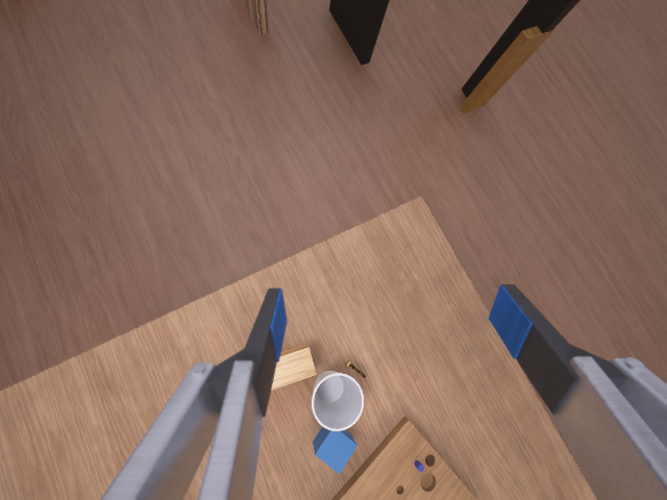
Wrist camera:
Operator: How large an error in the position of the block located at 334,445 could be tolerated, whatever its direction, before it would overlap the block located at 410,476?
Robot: 40 mm
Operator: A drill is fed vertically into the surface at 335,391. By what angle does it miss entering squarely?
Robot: 1°
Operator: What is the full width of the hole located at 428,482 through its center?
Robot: 28 mm
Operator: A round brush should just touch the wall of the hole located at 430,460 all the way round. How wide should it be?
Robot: 18 mm
